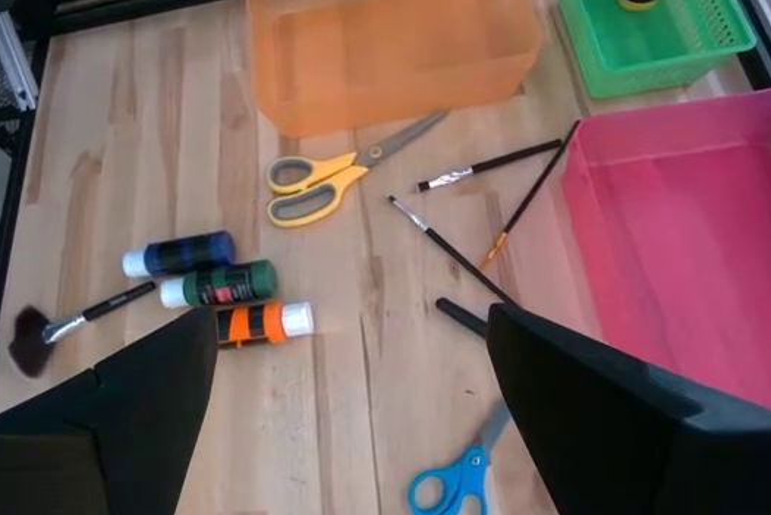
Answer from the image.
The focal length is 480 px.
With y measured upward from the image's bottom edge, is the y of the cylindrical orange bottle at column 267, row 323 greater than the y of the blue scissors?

yes

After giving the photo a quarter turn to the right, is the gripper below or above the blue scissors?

above

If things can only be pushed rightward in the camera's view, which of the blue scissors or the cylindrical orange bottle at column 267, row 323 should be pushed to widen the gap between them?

the blue scissors

